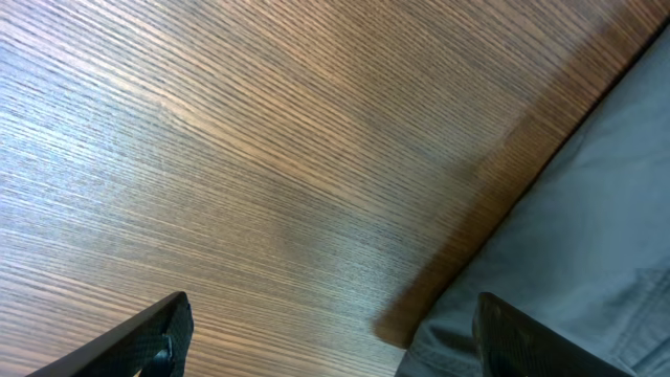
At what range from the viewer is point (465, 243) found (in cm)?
23.4

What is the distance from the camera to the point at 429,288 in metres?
0.253

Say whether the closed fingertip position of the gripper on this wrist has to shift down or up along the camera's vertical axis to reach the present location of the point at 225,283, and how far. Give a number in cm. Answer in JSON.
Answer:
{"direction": "down", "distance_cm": 2.7}

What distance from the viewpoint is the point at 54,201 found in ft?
0.571

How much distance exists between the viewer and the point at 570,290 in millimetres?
243

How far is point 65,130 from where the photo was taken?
15.6 cm

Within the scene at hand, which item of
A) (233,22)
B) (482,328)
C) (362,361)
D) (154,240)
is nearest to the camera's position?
(482,328)

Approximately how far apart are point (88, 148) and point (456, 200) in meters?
0.203

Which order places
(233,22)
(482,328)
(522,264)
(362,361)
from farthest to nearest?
(362,361) → (522,264) → (233,22) → (482,328)

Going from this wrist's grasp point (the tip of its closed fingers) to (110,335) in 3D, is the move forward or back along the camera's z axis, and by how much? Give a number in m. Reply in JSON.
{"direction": "back", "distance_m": 0.027}

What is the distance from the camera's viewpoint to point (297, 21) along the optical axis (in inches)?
5.78

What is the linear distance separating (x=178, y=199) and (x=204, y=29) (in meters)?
0.089

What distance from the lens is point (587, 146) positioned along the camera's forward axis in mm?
198

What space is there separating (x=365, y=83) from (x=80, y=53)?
124 millimetres

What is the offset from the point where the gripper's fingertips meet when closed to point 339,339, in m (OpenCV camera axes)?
(0.004, 0.086, 0.175)

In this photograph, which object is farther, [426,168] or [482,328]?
[426,168]

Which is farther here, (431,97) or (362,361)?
(362,361)

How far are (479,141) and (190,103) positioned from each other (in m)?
0.154

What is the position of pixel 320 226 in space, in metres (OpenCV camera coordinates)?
(-0.009, 0.023, 0.207)

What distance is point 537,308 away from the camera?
9.60 inches

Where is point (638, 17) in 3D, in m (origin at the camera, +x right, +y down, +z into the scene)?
(0.150, -0.086, 0.167)

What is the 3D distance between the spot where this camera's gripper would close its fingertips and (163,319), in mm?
43

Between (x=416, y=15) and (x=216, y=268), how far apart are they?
0.592ft

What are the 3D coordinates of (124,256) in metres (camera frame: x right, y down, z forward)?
(-0.124, 0.039, 0.198)

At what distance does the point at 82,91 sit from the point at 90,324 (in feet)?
0.525

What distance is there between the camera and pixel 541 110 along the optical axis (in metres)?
0.188

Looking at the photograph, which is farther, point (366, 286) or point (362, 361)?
point (362, 361)
